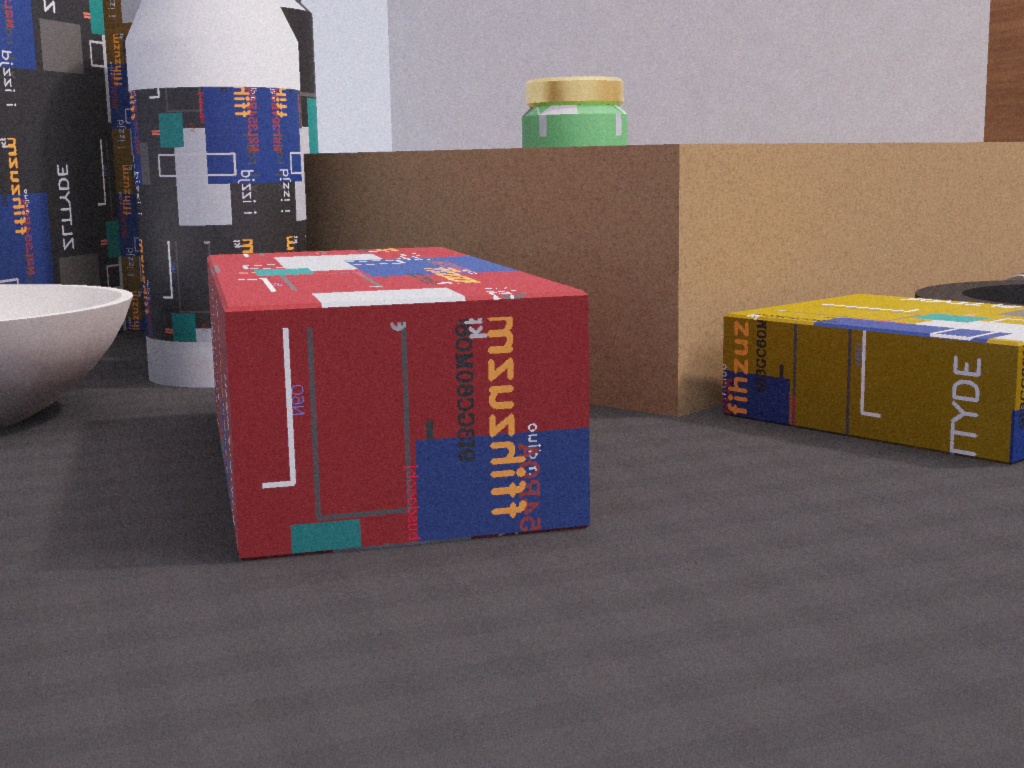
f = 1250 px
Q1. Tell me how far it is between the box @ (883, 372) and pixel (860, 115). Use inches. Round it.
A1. 138

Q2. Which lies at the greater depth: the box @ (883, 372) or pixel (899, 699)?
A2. box @ (883, 372)

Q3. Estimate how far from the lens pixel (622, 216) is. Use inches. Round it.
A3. 14

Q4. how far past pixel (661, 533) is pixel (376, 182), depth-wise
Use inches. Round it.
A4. 7

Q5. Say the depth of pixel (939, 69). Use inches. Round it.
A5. 134

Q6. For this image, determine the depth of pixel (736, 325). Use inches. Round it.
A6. 13

